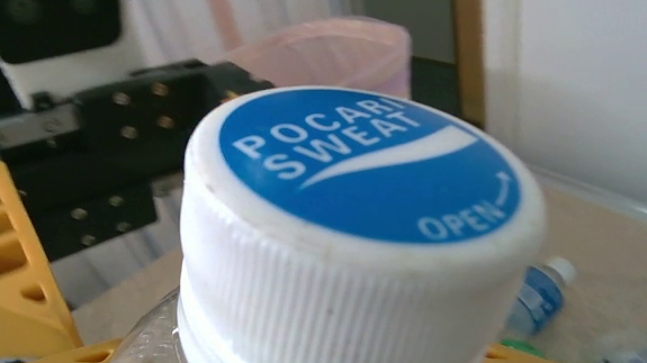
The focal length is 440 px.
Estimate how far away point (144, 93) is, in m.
0.178
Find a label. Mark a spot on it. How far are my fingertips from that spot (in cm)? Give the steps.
Where the fingertips would meet: pixel (288, 354), depth ≈ 9.4 cm
Label: pixel (364, 164), depth ≈ 5.8 cm
Ahead = object depth − fingertip depth = 5.8 − 9.4 = -3.6 cm
Right of the fingertips ≈ 1.0 cm
Down from the fingertips ≈ -3.8 cm
Total distance = √(ahead² + right² + down²) = √((-3.6)² + 1.0² + (-3.8)²) = 5.3 cm
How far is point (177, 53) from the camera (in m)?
0.740
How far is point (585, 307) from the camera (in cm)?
49.5
